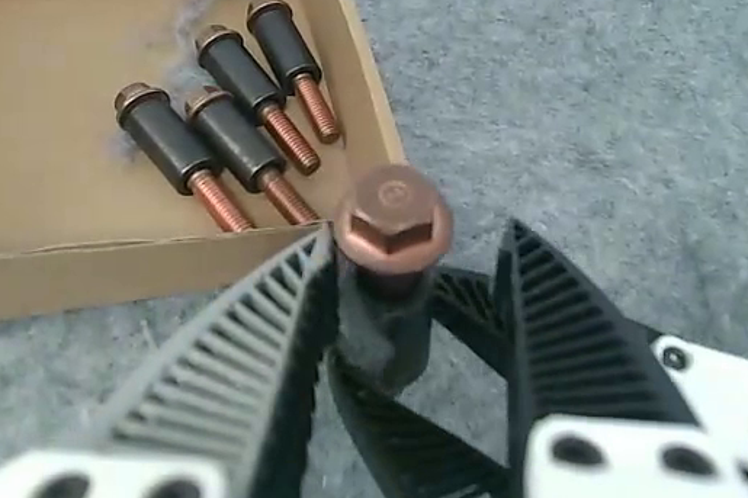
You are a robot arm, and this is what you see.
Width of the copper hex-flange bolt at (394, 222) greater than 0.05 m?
no

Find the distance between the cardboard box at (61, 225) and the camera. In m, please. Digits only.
0.235

